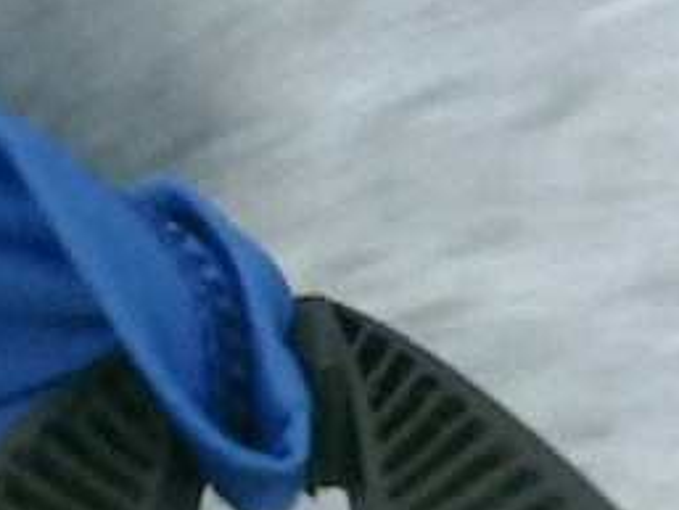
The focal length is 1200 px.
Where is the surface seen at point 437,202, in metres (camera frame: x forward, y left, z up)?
(0.155, -0.013, 0.007)

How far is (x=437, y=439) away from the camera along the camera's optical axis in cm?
10.4

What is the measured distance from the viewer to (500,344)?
0.16 metres

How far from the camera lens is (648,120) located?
14.8cm

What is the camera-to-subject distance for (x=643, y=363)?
6.11 inches

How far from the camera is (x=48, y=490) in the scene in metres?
0.10

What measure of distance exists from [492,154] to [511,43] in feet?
0.05

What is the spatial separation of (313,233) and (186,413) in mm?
52

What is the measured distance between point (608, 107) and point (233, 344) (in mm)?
57

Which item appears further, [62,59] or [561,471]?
[62,59]

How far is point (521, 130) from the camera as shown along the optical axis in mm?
151

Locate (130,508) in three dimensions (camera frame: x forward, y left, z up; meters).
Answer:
(0.101, 0.017, -0.020)

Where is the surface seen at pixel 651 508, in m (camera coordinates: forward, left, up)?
(0.160, -0.040, -0.033)

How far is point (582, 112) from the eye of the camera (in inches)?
5.86

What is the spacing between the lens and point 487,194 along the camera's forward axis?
15.3 centimetres

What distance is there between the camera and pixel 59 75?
0.521 feet

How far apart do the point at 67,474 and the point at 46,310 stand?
0.169 feet

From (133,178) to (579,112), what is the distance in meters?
0.06

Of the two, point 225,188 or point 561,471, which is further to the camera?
point 225,188
